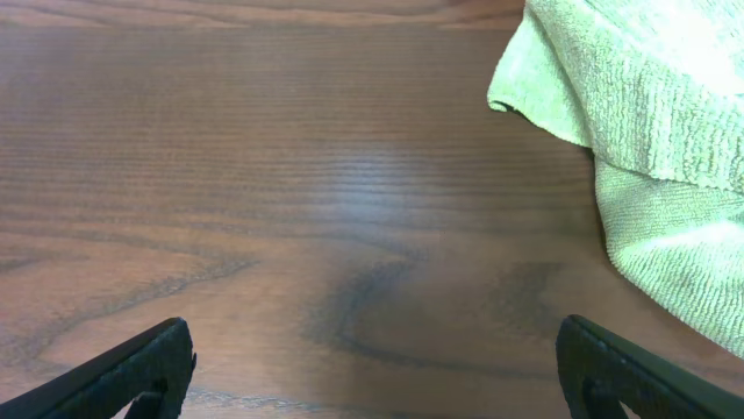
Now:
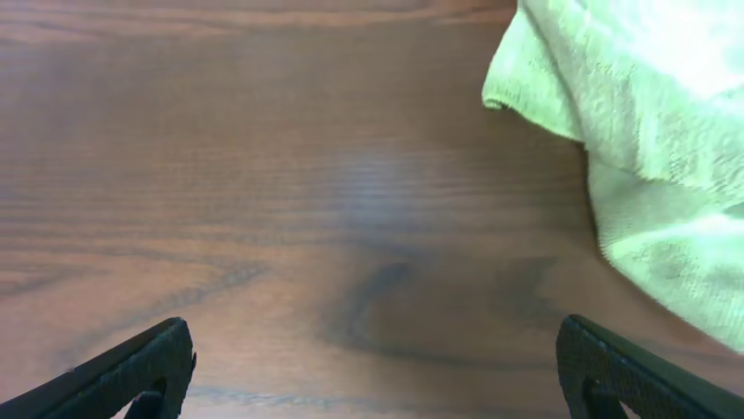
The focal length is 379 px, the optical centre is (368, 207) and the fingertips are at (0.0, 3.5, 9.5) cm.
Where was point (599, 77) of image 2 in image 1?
[610, 76]
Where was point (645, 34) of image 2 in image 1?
[656, 34]
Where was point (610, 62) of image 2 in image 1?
[622, 60]
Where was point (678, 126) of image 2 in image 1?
[693, 123]
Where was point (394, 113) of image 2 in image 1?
[396, 111]
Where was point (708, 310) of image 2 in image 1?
[724, 320]
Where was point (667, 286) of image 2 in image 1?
[679, 295]
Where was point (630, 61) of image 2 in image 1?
[643, 58]
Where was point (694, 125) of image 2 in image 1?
[710, 122]
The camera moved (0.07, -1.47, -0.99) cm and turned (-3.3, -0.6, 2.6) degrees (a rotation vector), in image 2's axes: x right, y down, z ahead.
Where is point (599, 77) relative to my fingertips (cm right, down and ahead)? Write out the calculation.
Same point in image 1: (610, 76)
Lens distortion: small
Corrected for the turn = (610, 76) rotated by (3.3, 0.6, -2.6) degrees = (614, 39)
Disparity in y = 39 − 77 = -38 px
Pixels from centre = 39 − 207 = -168 px
Depth = (focal length × move down − pixels from centre × move ahead) ÷ disparity = (379 × (-1.47) − (-168) × (-0.99)) ÷ (-38) = (-557.13 − 166.32) ÷ (-38) = -723.45 ÷ (-38) = 19.0 cm
Right of the camera ≈ 11.8 cm
Down from the camera ≈ -6.6 cm
Offset = (right, down, depth) − fingertips = (11.8, -6.6, 19.0) − (0.0, 3.5, 9.5) = (11.8, -10.1, 9.5) cm
Between the fingers? no
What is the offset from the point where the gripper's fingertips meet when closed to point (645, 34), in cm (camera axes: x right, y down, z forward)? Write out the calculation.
Same point in image 1: (656, 34)
Lens distortion: small
Corrected for the turn = (656, 34) rotated by (3.3, 0.6, -2.6) degrees = (662, -8)
Disparity in y = -8 − 34 = -42 px
Pixels from centre = -8 − 207 = -215 px
Depth = (focal length × move down − pixels from centre × move ahead) ÷ disparity = (379 × (-1.47) − (-215) × (-0.99)) ÷ (-42) = (-557.13 − 212.85) ÷ (-42) = -769.98 ÷ (-42) = 18.3 cm
Right of the camera ≈ 13.6 cm
Down from the camera ≈ -8.5 cm
Offset = (right, down, depth) − fingertips = (13.6, -8.5, 18.3) − (0.0, 3.5, 9.5) = (13.6, -12.0, 8.8) cm
Between the fingers? no
